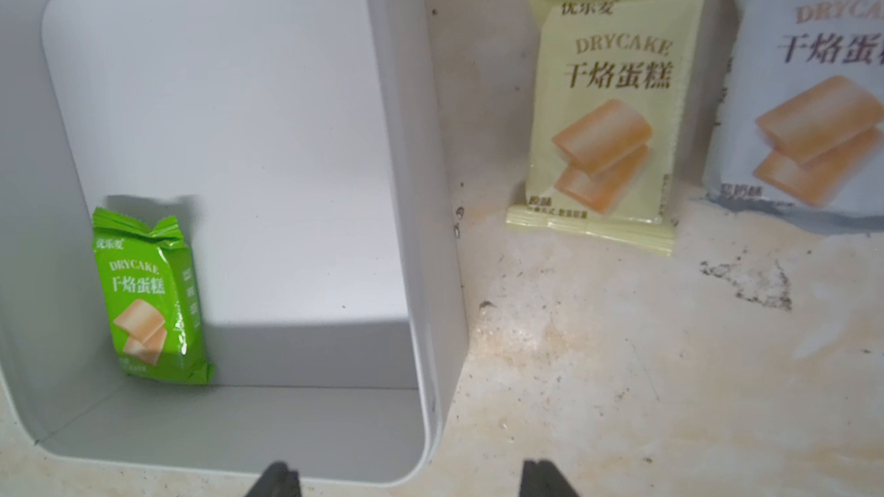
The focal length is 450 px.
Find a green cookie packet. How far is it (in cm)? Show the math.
Position in the image: (143, 258)
Endpoints: (136, 220), (167, 381)
Apparent size = √((167 − 136)² + (381 − 220)²) = 164 px
Actual size ≈ 7.2 cm
Distance from the camera = focal length × actual size ÷ apparent size = 450 × 7.2 ÷ 164 = 19.8 cm
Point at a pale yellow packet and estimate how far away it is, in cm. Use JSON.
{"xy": [619, 18], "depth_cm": 13.5}
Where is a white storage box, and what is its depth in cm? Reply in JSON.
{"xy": [161, 37], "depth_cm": 19.0}
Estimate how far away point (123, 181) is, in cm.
21.1
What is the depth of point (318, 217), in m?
0.189
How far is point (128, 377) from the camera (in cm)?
22.5
